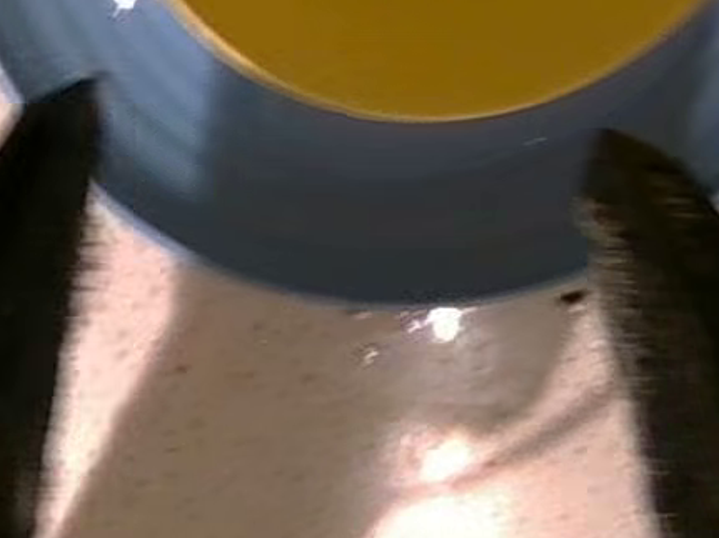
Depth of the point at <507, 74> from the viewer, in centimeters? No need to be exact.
That's 21 cm.
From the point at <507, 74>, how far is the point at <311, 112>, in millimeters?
roughly 59 mm
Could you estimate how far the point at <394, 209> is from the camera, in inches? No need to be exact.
I'd say 11 in.
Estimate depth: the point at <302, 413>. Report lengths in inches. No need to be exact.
I'd say 13 in.
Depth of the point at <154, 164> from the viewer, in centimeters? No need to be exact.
24 cm, roughly.
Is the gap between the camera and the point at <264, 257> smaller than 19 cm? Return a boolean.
False
